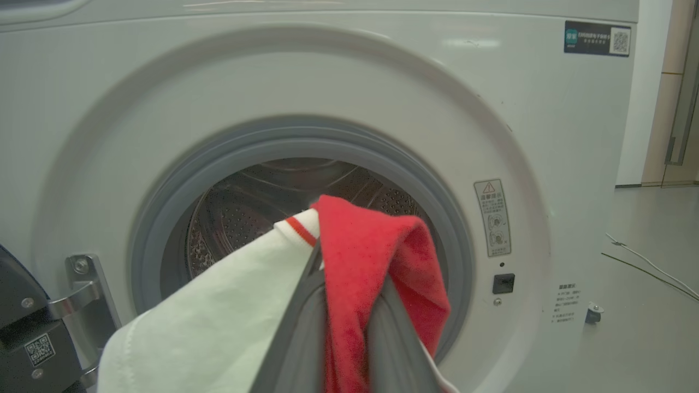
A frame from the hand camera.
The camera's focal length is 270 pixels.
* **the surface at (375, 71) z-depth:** 21 centimeters
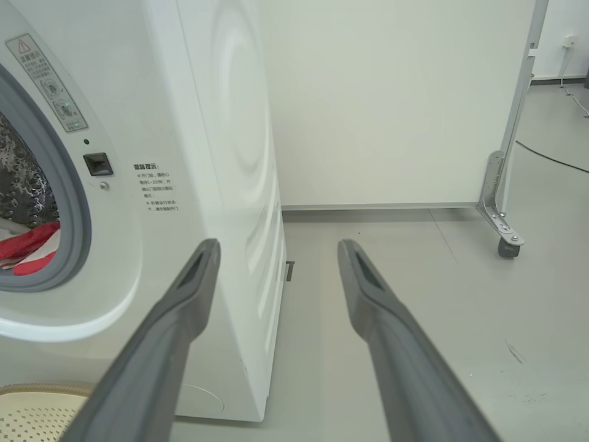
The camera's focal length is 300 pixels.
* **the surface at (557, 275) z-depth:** 77 centimeters
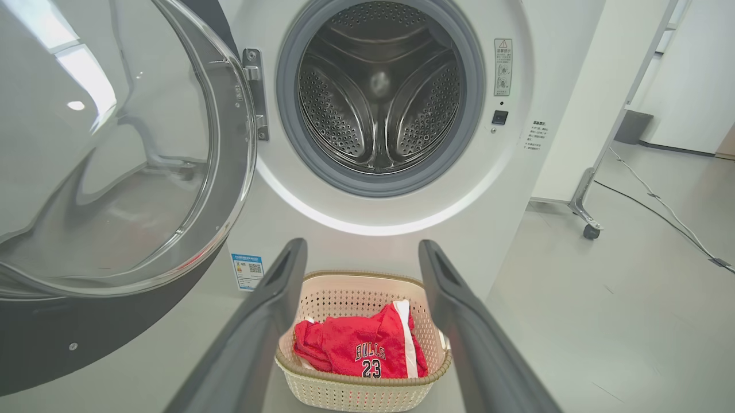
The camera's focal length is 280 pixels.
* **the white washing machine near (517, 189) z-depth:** 51 centimeters
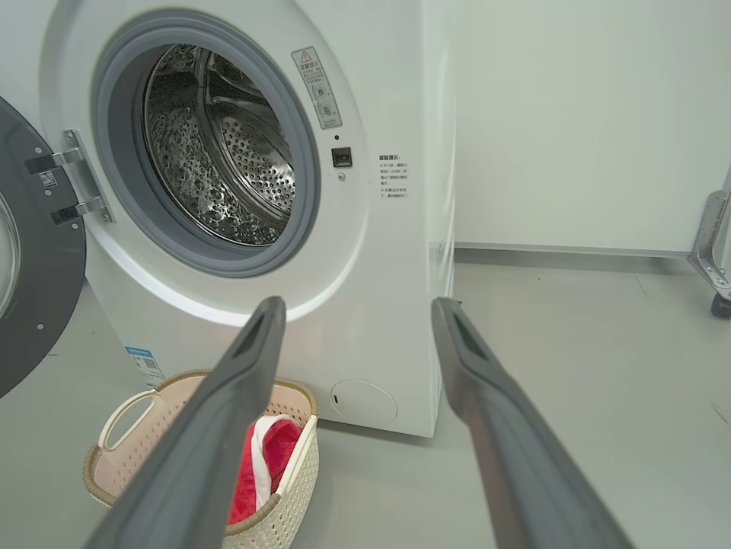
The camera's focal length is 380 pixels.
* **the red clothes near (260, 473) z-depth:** 47 centimeters
